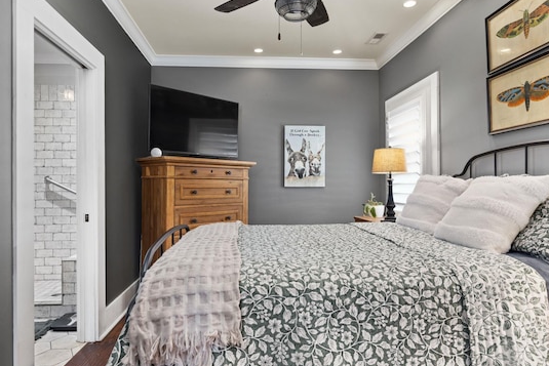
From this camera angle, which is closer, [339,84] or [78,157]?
[78,157]

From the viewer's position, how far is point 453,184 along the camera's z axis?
2.25 meters

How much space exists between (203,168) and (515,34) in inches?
109

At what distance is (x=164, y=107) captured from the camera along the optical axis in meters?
3.57

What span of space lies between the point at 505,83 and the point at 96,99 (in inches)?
119

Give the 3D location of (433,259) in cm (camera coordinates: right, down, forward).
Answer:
(68, 33, 143)

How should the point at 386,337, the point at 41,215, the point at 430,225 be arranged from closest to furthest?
the point at 386,337 < the point at 430,225 < the point at 41,215

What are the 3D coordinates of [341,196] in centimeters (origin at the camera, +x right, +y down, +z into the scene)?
(90, 18, 446)

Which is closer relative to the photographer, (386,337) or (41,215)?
(386,337)

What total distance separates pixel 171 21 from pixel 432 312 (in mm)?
3350

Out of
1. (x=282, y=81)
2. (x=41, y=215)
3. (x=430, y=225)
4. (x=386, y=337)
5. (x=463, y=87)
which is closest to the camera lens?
(x=386, y=337)

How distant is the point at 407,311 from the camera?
4.08 ft

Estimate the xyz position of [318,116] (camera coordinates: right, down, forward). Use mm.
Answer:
(588, -888, 4439)

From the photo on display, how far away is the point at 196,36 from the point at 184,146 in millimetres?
1211

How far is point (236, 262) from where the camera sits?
135cm

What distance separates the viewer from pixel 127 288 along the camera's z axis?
3.26m

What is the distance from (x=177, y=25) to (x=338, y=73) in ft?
6.98

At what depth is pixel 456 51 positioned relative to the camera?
2.88 m

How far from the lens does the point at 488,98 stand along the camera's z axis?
2493 mm

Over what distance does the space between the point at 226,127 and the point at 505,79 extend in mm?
2777

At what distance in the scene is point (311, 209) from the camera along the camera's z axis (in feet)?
14.5

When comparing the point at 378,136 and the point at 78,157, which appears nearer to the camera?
the point at 78,157

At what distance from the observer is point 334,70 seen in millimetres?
4445
